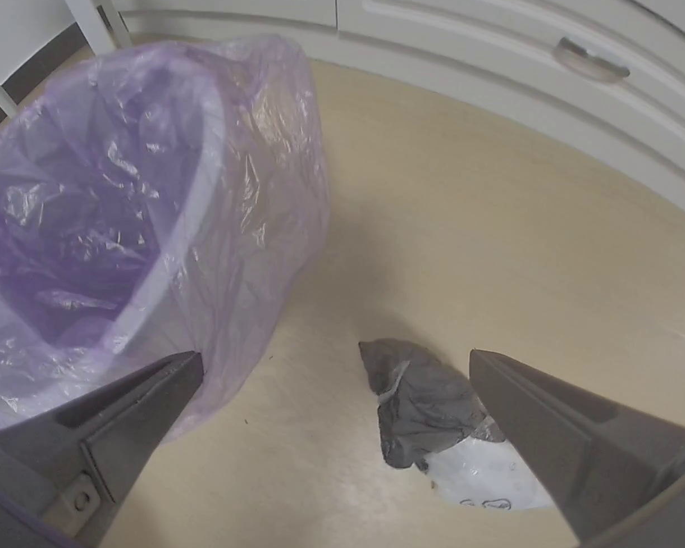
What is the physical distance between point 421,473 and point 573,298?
271 mm

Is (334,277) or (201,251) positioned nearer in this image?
(201,251)

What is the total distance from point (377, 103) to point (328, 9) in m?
0.19

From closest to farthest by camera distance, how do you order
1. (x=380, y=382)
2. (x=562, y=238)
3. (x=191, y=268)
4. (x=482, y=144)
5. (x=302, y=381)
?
(x=191, y=268)
(x=380, y=382)
(x=302, y=381)
(x=562, y=238)
(x=482, y=144)

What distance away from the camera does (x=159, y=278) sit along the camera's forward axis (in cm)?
8.6

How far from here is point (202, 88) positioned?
11.4 cm

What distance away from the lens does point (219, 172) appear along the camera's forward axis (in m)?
0.10

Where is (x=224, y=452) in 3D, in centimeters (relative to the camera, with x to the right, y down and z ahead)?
(-11.9, 19.1, 27.6)

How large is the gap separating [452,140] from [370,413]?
386 mm

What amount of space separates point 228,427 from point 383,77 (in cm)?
57.9

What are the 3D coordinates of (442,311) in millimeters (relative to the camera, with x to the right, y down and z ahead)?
(111, 44, 323)

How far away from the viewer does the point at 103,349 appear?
3.06 inches

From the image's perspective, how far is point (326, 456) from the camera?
27.8cm

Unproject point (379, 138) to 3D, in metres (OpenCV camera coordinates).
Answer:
(0.058, -0.201, 0.405)

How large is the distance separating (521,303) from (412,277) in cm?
13.7

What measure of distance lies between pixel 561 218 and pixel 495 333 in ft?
0.67

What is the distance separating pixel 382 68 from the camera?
43.4cm

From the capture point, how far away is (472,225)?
35.5 centimetres

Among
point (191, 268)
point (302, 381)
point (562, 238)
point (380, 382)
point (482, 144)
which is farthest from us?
point (482, 144)

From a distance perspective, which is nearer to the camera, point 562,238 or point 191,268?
point 191,268

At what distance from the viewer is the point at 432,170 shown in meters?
0.38

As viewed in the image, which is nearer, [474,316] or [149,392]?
[149,392]

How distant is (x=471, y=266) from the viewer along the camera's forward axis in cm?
33.8
